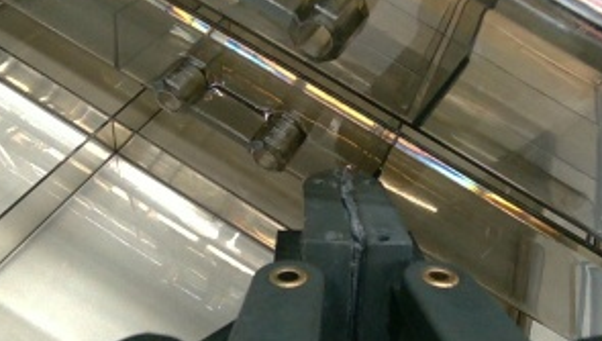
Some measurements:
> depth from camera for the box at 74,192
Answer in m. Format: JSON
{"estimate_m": 0.134}
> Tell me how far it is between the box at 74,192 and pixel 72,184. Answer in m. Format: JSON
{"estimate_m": 0.003}
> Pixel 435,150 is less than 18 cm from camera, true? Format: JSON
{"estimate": true}
